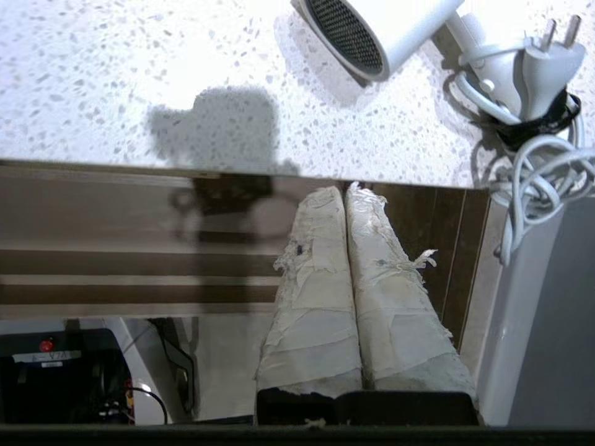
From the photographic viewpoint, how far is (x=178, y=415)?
2.973 feet

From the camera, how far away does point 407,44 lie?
0.194 metres

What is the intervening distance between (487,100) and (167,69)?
0.187m

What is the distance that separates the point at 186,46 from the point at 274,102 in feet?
0.186

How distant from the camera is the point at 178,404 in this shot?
916mm

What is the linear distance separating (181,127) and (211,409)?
1.161 m

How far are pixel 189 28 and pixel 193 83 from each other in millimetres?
29

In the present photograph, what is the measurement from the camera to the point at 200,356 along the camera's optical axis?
1162 millimetres

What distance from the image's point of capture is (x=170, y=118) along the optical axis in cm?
22.9

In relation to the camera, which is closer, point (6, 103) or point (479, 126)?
point (6, 103)

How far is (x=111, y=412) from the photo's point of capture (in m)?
0.883

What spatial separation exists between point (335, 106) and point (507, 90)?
0.103 meters

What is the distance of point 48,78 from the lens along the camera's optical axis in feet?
0.694

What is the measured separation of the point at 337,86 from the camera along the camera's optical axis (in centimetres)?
24.6

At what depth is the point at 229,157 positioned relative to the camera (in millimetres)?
241

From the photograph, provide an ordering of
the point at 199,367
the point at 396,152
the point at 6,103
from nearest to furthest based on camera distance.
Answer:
the point at 6,103, the point at 396,152, the point at 199,367

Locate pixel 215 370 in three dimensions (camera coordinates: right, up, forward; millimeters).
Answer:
(-242, -434, 1176)

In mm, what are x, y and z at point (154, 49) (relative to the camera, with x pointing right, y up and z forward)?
(-78, 95, 219)

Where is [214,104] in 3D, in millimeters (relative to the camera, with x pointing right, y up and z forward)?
(-48, 69, 233)

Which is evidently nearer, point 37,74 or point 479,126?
point 37,74

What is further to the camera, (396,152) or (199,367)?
(199,367)

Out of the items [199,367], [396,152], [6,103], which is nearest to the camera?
[6,103]

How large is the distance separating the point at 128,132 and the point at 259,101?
0.076 metres
